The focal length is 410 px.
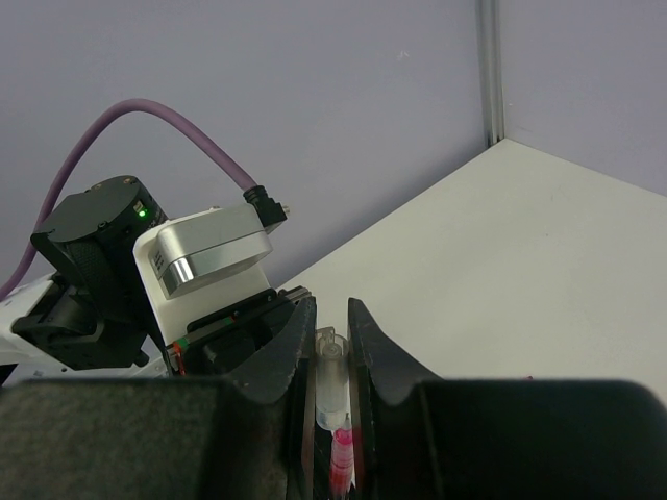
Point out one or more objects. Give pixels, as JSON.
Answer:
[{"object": "clear whitish pen cap", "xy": [331, 380]}]

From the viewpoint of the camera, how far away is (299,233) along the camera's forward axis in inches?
31.90

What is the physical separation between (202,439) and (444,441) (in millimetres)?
19

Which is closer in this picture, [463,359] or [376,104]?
[463,359]

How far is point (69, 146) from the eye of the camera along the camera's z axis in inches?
21.19

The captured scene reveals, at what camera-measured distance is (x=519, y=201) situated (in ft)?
2.528

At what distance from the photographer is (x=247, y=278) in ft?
0.649

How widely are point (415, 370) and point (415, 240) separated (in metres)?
0.712

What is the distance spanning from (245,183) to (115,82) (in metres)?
0.456

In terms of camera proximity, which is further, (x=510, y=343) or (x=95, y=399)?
(x=510, y=343)

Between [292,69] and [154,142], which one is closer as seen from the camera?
[154,142]

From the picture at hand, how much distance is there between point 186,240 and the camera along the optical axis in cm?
15.5

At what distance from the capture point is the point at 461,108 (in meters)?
0.858

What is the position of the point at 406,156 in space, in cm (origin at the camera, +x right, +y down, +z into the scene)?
(14.4, -20.3, 84.9)

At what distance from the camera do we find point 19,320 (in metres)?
0.290

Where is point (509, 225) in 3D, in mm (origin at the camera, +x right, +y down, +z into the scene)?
(310, -52, 736)

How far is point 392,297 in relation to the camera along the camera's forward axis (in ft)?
2.300

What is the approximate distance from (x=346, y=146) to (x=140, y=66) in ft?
1.189
